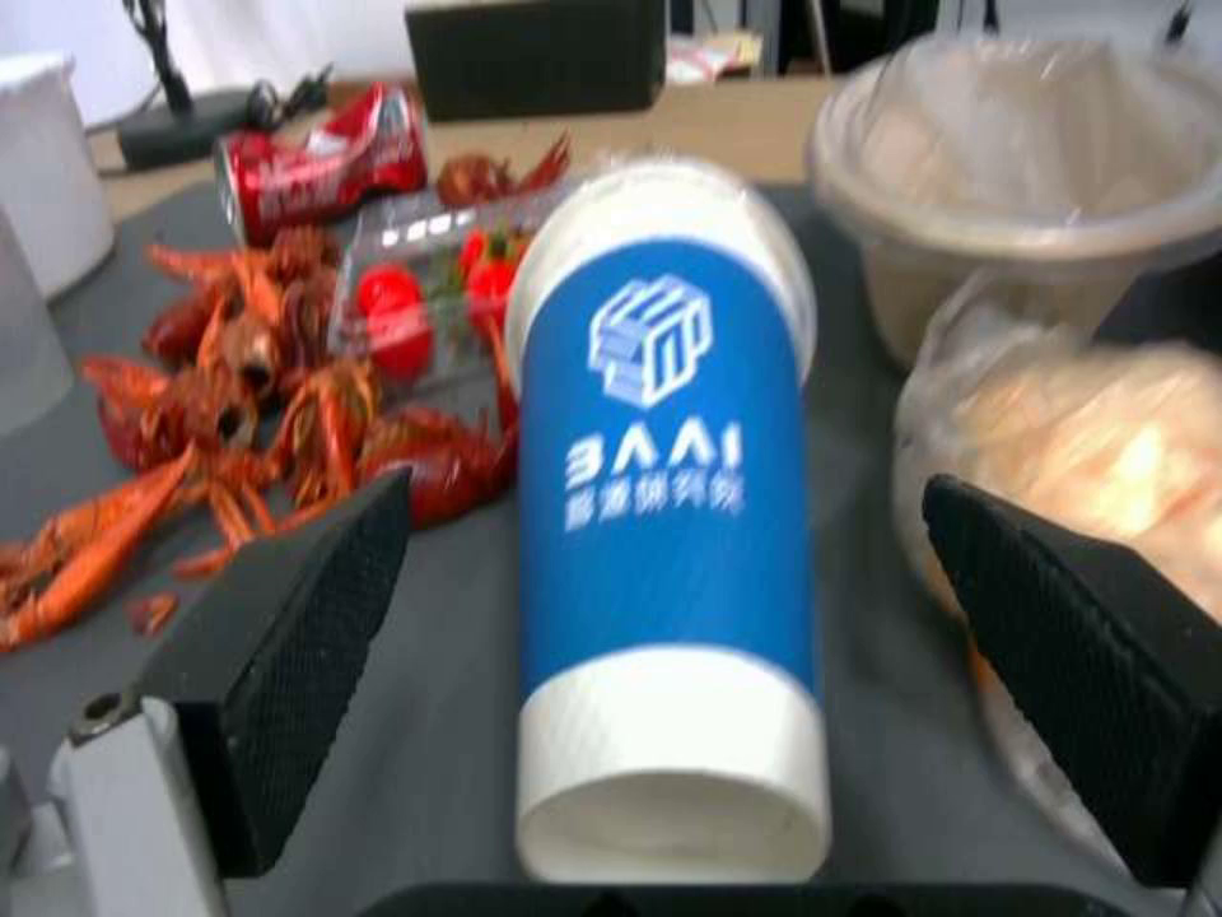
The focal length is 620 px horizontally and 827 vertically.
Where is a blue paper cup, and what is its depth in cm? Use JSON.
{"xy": [660, 333], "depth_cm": 13.6}
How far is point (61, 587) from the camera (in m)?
0.20
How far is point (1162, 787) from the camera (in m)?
0.07
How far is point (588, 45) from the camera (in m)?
0.54
